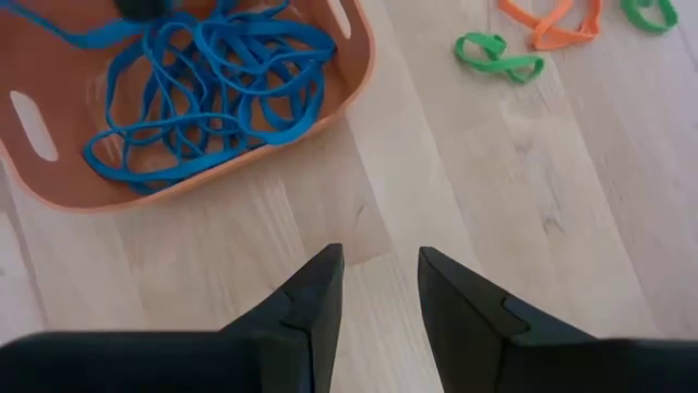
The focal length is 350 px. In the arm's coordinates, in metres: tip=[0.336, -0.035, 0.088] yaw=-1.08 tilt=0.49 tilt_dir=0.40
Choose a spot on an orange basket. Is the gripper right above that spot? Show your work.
Orange basket: at (51, 104)
Where the gripper would land: (362, 251)
Gap right in the image ≈ -0.153 m
Gap up in the image ≈ 0.070 m
Image right, in the arm's axes = (cos(yaw), sin(yaw)) = (cos(-1.08), sin(-1.08)) = (0.471, -0.882)
Image up, in the arm's axes = (-sin(yaw), cos(yaw)) = (0.882, 0.471)
Move = gap right · image right + gap up · image up = -0.153 · (0.471, -0.882) + 0.070 · (0.882, 0.471) = (-0.010, 0.168) m
Target = tip + move = (0.336, -0.035) + (-0.010, 0.168) = (0.326, 0.133) m
Length of the move = √((-0.010)² + 0.168²) = 0.168 m
Lined up (within 0.02 m)? 0.168 ≥ 0.02, so no
